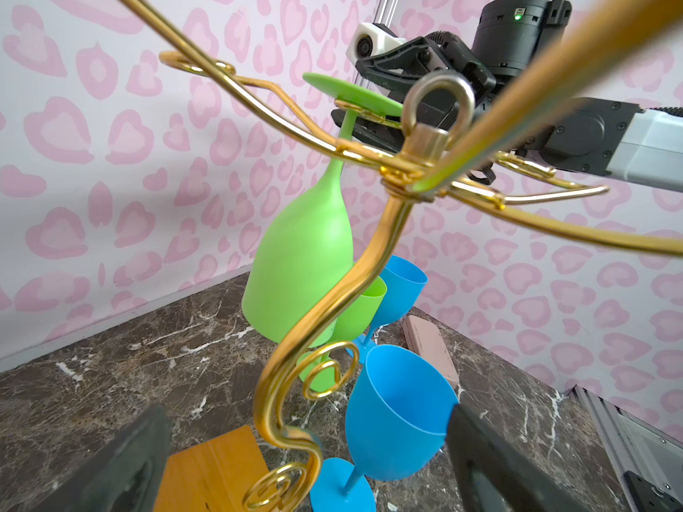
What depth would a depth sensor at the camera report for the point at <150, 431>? Roughly 7.5 centimetres.
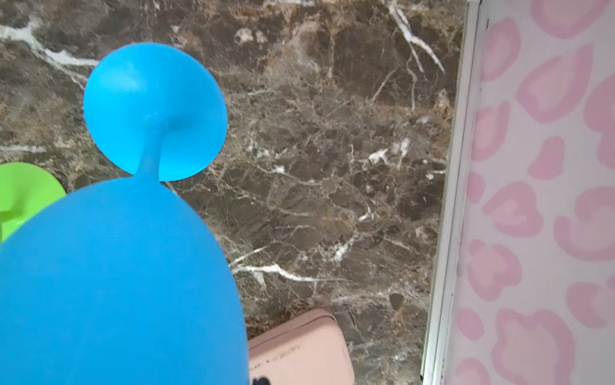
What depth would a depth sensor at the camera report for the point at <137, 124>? Roughly 15.8 centimetres.
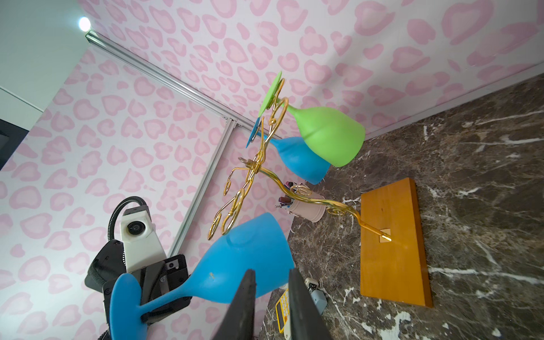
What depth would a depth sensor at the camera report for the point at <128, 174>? Roughly 68.0 centimetres.
